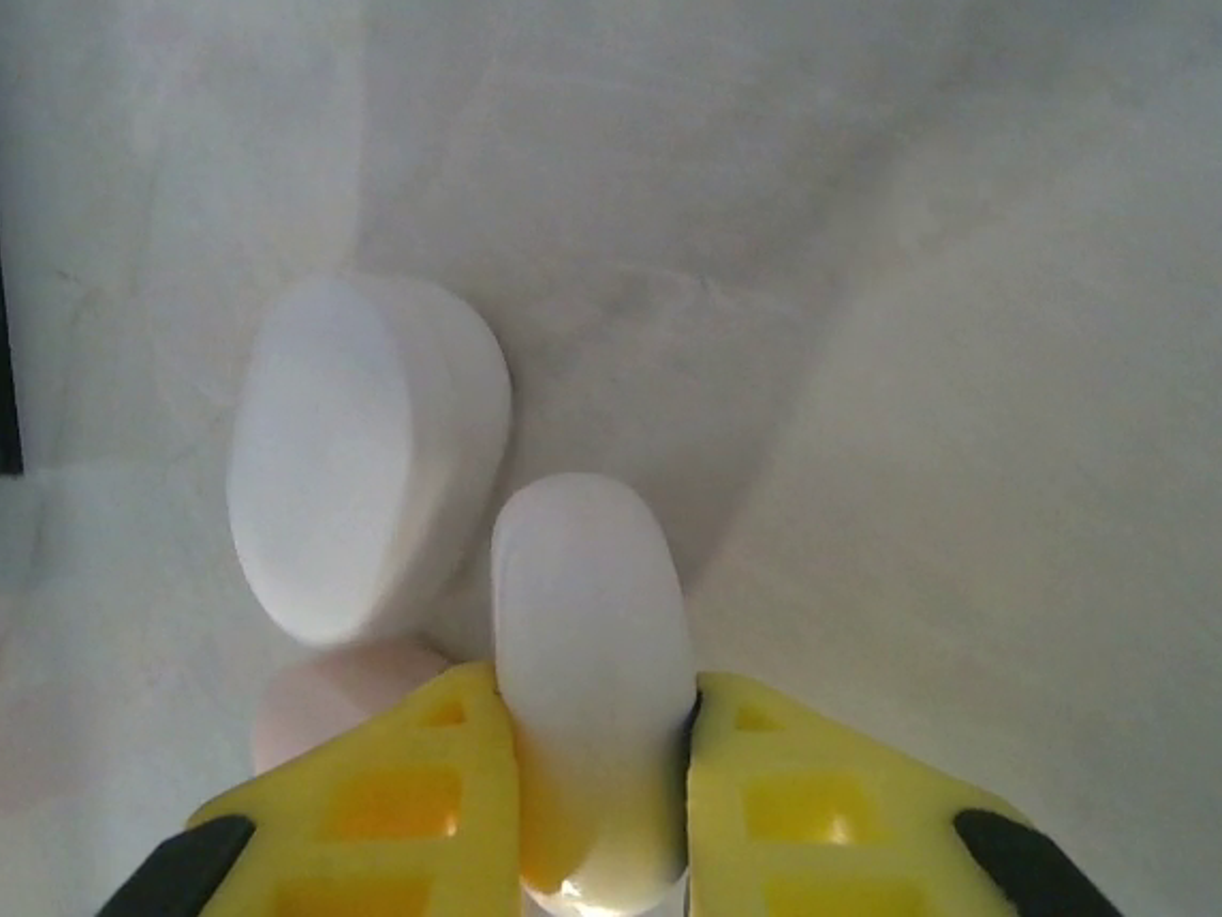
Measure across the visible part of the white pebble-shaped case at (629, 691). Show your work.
True span ≈ 1.8 cm
Edge pixels: (508, 704), (695, 685)
Span in pixels = √((695 - 508)² + (704 - 685)²) = 188 px
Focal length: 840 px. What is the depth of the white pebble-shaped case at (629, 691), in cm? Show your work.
Distance from the camera = focal length × true span / span in pixels = 840 × 1.8 / 188 = 8.0 cm
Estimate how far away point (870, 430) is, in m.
0.098
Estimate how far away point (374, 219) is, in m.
0.149
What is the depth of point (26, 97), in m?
0.237
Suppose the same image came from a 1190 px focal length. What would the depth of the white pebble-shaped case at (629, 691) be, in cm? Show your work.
Distance from the camera = focal length × true span / span in pixels = 1190 × 1.8 / 188 = 11.4 cm
